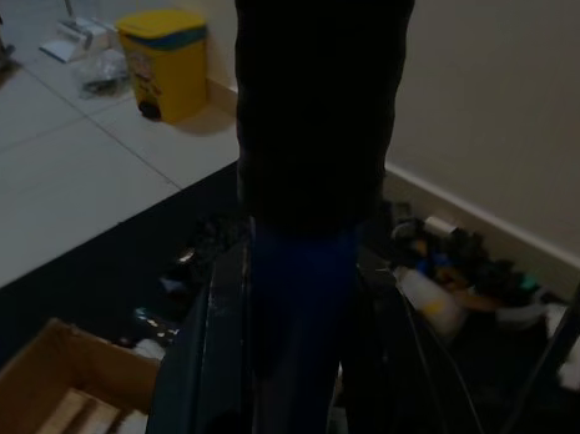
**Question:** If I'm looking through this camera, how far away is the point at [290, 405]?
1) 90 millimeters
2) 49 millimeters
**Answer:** 1

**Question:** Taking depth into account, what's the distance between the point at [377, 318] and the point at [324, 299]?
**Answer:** 9 millimeters

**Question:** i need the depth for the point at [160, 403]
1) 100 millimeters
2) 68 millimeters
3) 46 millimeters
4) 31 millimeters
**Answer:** 2

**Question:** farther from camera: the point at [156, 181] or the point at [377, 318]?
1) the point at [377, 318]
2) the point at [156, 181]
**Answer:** 2

